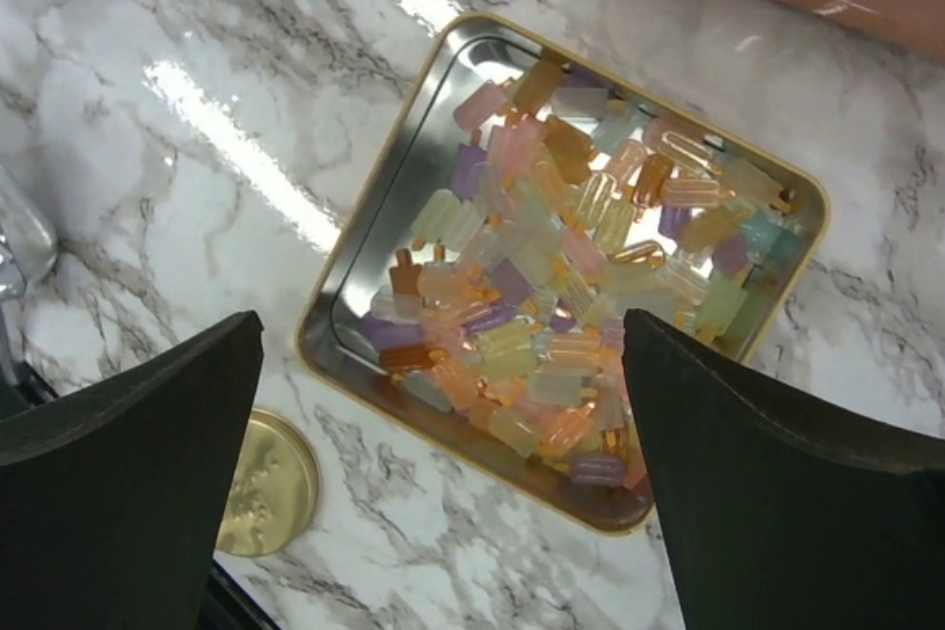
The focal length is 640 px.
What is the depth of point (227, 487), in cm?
12.8
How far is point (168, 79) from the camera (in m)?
0.349
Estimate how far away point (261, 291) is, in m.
0.355
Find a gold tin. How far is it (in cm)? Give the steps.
Position in the image: (273, 498)
Endpoints: (257, 556), (292, 426)
Size in pixels = √((292 - 257)² + (556 - 426)²) = 135 px
True size ≈ 7.7 cm
Depth = focal length · true size / size in pixels = 640 · 7.7 / 135 = 36.5 cm
